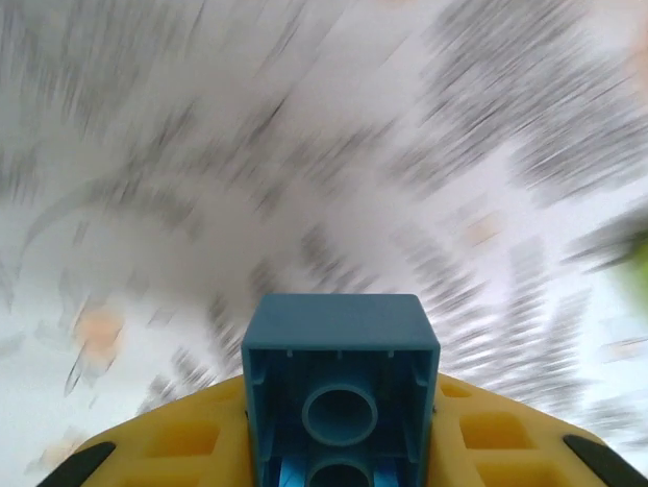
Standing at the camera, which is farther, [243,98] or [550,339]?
[550,339]

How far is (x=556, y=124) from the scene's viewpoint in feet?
0.425

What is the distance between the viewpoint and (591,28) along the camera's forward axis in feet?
0.411

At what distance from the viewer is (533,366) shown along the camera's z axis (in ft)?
0.473

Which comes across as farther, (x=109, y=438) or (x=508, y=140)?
(x=508, y=140)

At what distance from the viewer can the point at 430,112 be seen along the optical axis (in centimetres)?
12.5

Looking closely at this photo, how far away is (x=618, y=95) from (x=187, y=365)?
0.165 metres

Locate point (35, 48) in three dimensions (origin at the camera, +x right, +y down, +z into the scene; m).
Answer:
(-0.078, -0.053, 0.110)

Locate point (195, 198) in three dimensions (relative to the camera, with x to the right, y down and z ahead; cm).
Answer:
(-3.8, -1.3, 12.2)

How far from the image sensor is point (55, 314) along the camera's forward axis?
0.405ft

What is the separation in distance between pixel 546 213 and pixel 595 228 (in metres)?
0.020

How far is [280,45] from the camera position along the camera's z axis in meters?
0.117

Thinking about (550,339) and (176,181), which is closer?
(176,181)

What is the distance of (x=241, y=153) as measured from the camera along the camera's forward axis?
0.397 feet

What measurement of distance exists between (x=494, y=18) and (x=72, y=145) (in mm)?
130

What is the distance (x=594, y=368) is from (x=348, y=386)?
4.94 inches

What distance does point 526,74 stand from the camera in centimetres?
12.6

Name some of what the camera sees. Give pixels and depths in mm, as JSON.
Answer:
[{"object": "blue brick", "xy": [339, 381], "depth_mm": 70}]
